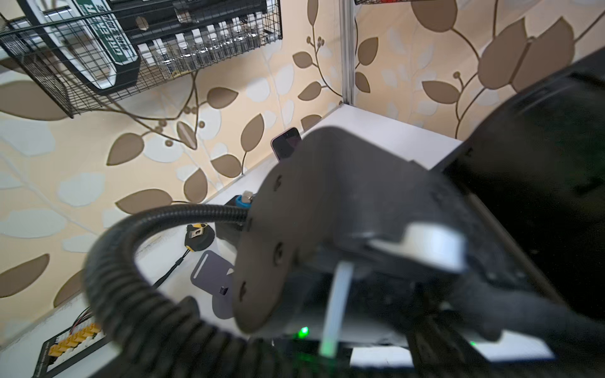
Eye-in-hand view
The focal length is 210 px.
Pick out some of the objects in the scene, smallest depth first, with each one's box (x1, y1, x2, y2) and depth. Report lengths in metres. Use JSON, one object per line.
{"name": "black wire basket", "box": [0, 0, 283, 117], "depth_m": 0.276}
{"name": "yellow connector", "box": [48, 345, 64, 357], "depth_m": 0.395}

